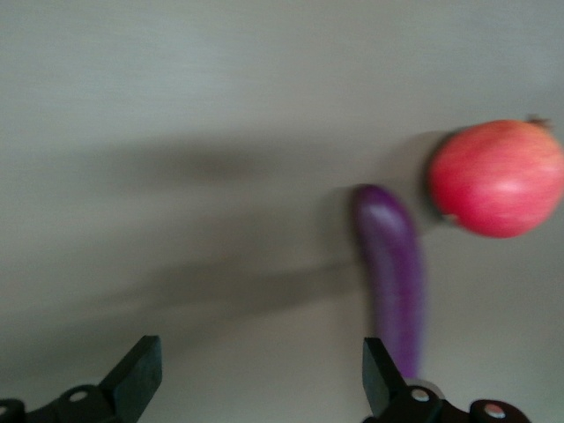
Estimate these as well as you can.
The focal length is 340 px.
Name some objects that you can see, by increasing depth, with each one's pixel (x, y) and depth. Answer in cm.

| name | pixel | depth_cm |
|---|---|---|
| red pomegranate | [500, 178] | 20.8 |
| purple eggplant | [390, 254] | 23.3 |

